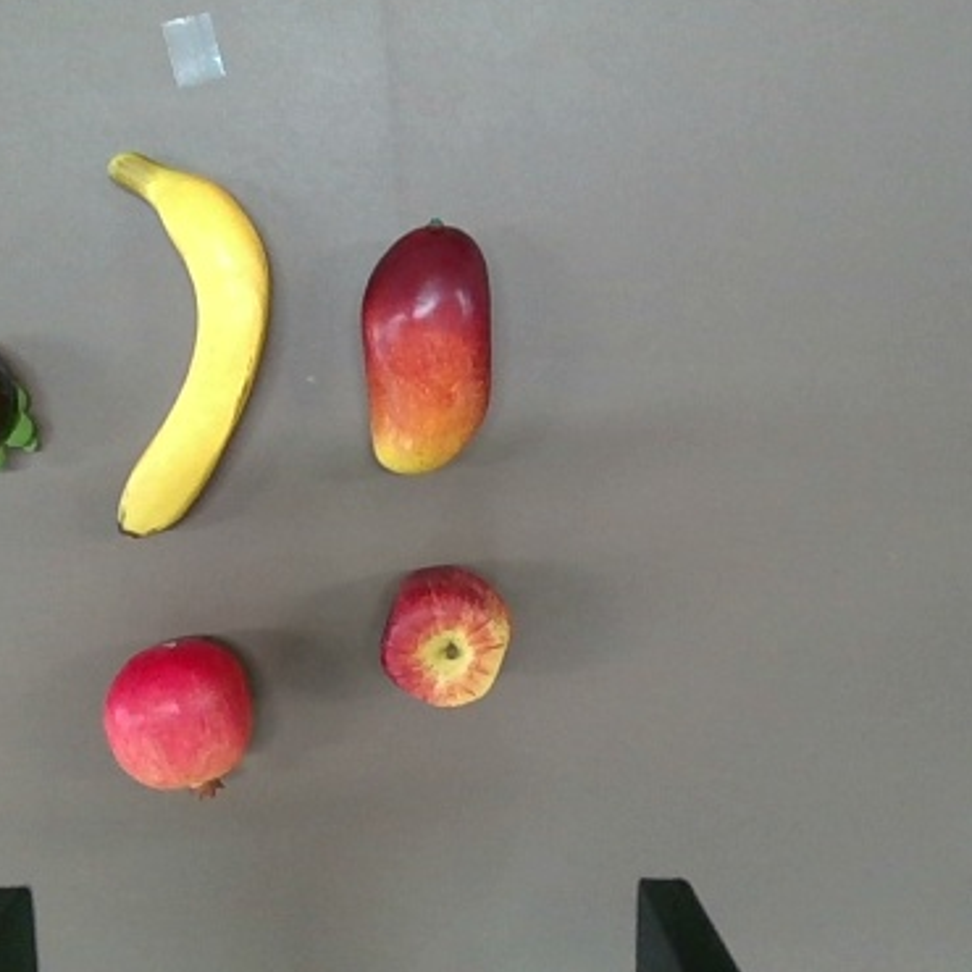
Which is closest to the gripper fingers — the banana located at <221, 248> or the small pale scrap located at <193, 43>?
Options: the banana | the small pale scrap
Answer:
the banana
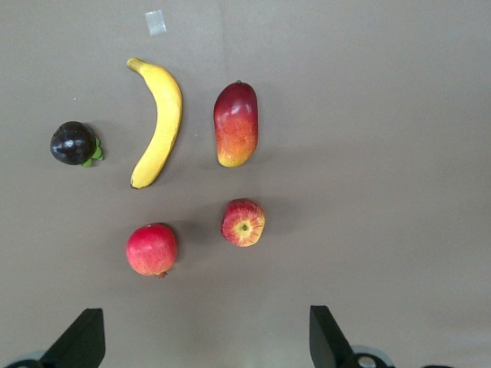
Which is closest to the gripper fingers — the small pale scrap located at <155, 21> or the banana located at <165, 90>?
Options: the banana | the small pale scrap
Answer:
the banana
